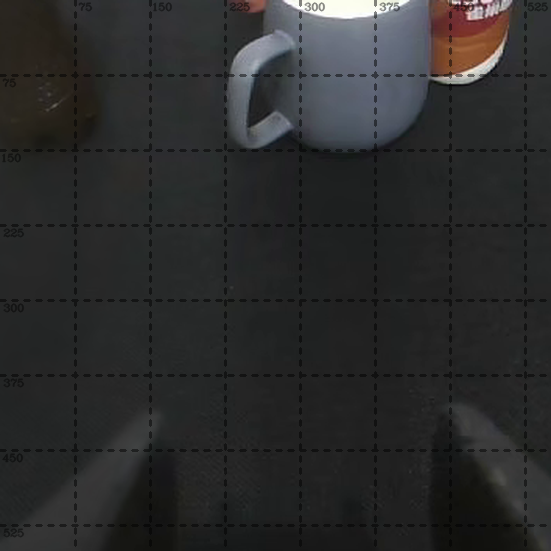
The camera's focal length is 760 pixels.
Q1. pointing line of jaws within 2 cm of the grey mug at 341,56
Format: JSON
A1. {"answer": false}

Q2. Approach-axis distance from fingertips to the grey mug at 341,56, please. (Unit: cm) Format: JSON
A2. {"answer_cm": 25.7}

